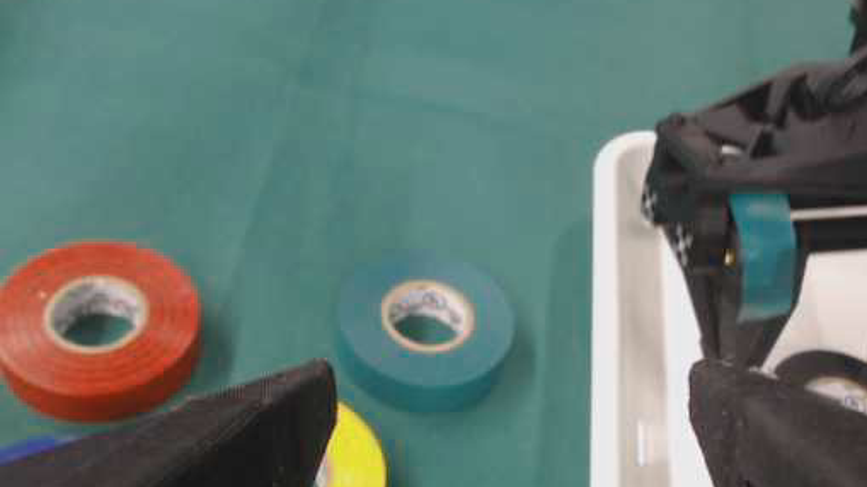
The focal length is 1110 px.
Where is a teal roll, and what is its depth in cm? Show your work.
Pixel: (414, 373)
Edges: (339, 331), (513, 331)
Size in the image = 513 - 339 = 174 px
True size ≈ 6.8 cm
Distance from the camera = focal length · true size / size in the image = 1110 · 6.8 / 174 = 43.4 cm
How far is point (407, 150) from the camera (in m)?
0.519
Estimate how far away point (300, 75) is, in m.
0.537
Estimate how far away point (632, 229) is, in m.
0.505
